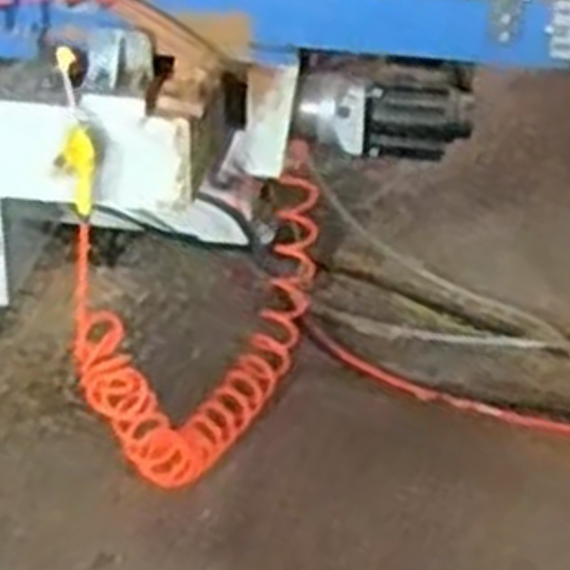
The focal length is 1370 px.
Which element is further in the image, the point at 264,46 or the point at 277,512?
the point at 277,512

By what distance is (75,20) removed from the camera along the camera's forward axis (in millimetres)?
1836

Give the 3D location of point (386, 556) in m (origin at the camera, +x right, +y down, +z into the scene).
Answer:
(0.158, 0.415, 2.133)

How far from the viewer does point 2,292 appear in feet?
8.362

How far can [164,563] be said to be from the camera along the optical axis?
6.951ft

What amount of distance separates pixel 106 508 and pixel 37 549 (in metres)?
0.124

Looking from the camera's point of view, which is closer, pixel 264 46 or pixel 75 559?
pixel 264 46

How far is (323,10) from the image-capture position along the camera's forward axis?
5.983 ft

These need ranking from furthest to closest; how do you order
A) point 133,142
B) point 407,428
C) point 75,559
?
1. point 407,428
2. point 75,559
3. point 133,142

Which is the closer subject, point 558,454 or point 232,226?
point 558,454

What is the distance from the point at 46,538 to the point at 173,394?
0.478m

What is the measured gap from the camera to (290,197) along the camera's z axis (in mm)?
2668

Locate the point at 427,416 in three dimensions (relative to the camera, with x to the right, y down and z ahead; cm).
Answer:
(24.5, 22.5, 237.2)

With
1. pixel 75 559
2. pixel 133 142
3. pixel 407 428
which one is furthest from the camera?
pixel 407 428

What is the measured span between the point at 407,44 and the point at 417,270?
3.163 ft

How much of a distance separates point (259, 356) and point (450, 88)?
65.7cm

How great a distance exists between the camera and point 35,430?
234.8 centimetres

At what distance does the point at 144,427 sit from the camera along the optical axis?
2094mm

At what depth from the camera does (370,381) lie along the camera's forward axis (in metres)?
2.501

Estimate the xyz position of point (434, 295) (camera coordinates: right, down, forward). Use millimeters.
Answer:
(302, 22, 2767)

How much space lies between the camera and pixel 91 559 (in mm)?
2118

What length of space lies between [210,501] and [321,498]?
177 millimetres

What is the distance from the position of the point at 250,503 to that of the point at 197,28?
2.635ft
